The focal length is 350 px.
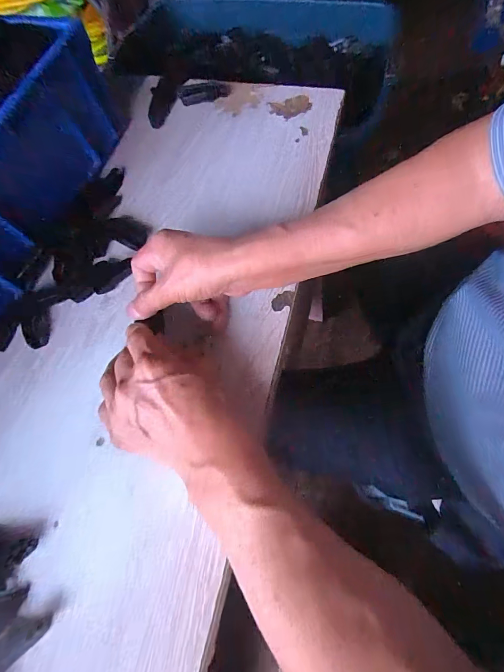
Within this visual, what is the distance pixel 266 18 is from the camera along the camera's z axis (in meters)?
0.687

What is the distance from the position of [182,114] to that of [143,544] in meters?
0.527

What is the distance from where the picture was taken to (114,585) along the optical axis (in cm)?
31.1

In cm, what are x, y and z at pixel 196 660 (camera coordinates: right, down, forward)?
(-3.4, 22.1, 28.2)

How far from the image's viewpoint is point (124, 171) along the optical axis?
46.2 cm

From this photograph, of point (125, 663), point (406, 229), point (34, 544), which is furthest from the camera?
point (34, 544)

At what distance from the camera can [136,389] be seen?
27.7cm

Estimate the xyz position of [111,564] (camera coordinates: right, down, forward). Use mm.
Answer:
(-104, 172, 316)

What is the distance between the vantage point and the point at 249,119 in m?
0.469

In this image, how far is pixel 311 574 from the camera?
22.2cm

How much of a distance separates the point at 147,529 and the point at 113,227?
316mm

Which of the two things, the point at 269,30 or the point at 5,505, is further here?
the point at 269,30

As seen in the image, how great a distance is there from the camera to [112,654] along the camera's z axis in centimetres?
29.8

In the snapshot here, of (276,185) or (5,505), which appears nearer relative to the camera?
(5,505)

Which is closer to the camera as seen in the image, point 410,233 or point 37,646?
point 410,233

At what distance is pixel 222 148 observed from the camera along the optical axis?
46.6cm

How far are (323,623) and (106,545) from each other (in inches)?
7.52

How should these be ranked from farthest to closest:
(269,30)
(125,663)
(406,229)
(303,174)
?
(269,30) → (303,174) → (125,663) → (406,229)

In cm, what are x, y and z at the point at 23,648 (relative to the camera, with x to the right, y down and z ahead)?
(-15.5, 21.5, 30.2)

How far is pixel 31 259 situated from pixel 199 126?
284 millimetres

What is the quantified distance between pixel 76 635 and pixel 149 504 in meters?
0.090

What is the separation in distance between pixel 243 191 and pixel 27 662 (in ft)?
1.488

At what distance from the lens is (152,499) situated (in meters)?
0.328
